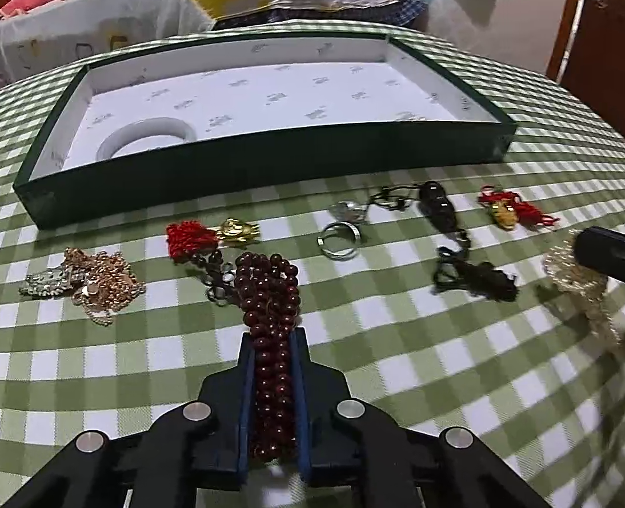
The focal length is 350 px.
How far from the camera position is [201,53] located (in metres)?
0.296

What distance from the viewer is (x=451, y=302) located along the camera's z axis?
0.506 ft

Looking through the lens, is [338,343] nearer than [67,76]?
Yes

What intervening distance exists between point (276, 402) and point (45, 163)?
0.203 m

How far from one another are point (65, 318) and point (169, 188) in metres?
0.086

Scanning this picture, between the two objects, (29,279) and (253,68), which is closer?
(29,279)

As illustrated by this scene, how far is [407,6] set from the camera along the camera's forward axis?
1.248 metres

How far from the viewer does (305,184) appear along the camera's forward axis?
0.200 m

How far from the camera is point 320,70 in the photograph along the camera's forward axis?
1.062 ft

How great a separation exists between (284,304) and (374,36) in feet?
1.131

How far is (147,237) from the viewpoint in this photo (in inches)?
6.45

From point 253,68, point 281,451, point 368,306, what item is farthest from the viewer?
point 253,68

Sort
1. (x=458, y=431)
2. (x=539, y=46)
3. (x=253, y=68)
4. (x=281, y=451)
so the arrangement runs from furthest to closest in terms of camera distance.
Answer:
(x=539, y=46)
(x=253, y=68)
(x=281, y=451)
(x=458, y=431)

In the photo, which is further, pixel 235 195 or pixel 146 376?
pixel 235 195

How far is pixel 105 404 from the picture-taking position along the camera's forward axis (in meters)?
0.108

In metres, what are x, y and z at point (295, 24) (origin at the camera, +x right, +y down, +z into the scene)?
(-0.020, -0.402, 0.519)

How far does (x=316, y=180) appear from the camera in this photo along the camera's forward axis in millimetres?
203

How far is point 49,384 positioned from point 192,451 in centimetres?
9.2

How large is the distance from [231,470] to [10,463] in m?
0.109

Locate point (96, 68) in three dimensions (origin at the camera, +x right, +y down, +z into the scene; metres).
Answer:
(-0.208, -0.187, 0.263)

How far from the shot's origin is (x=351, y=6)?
91.0 centimetres

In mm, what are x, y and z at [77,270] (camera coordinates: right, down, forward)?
(-111, 8, 140)

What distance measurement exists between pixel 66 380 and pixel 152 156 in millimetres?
111
